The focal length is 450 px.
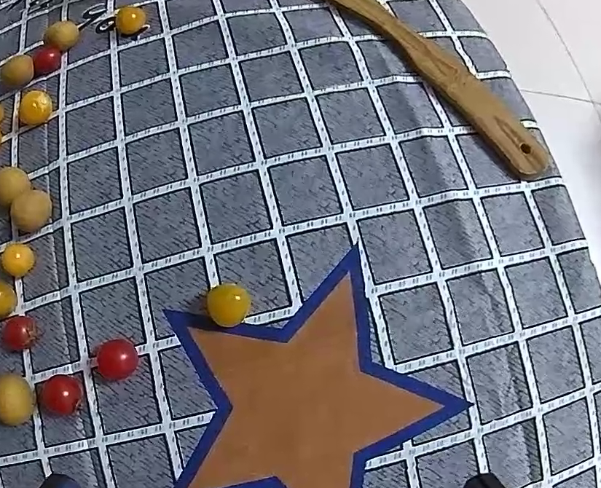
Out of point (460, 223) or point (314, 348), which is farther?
point (460, 223)

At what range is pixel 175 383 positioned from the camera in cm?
23.8

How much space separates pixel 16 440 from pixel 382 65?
0.358 meters

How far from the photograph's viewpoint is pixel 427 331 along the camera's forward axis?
25.2 cm

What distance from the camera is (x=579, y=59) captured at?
112.1 cm

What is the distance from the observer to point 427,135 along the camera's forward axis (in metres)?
0.293

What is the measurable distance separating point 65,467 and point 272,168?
22.6 cm

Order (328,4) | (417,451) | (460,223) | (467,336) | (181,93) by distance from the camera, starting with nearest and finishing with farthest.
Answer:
(417,451), (467,336), (460,223), (181,93), (328,4)

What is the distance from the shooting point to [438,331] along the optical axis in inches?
9.93

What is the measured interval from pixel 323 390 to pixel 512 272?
14.3 cm

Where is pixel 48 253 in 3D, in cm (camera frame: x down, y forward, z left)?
(-0.1, 26.1, 16.3)

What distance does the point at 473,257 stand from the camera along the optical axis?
0.267 meters

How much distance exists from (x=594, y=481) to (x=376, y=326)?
0.628ft

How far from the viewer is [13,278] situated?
25.6 cm

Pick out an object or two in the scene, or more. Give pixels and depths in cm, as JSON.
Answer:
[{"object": "orange star", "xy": [309, 407], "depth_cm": 23.6}, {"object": "long wooden paddle", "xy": [406, 39], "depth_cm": 31.1}]

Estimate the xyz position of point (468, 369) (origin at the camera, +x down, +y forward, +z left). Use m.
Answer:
(0.070, 0.246, -0.101)

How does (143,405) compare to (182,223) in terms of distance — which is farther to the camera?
(182,223)

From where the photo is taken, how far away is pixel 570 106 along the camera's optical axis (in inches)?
41.55
